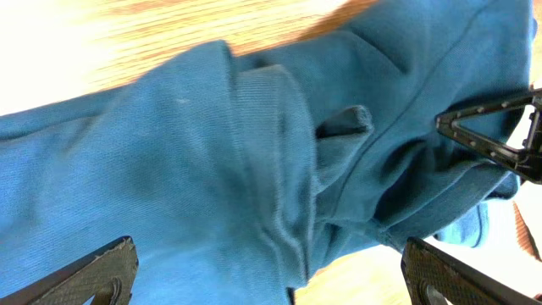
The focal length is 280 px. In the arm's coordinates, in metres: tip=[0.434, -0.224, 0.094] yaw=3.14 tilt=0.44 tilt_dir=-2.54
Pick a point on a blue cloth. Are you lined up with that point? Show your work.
Blue cloth: pixel (240, 177)
Where the gripper would land: (215, 172)
Error right in the image ≈ 0.005 m
Error up in the image ≈ 0.011 m
Image right, in the arm's axes = (cos(yaw), sin(yaw)) = (cos(3.14), sin(3.14)) = (-1.000, 0.002)
Image up, in the arm's axes = (-sin(yaw), cos(yaw)) = (-0.002, -1.000)
Move = error right × image right + error up × image up = 0.005 × (-1.000, 0.002) + 0.011 × (-0.002, -1.000) = (-0.005, -0.011) m
Goal = tip + move = (0.434, -0.224) + (-0.005, -0.011) = (0.429, -0.235) m
Length of the move = √((-0.005)² + (-0.011)²) = 0.012 m
Lined up (within 0.02 m)? 0.012 < 0.02, so yes
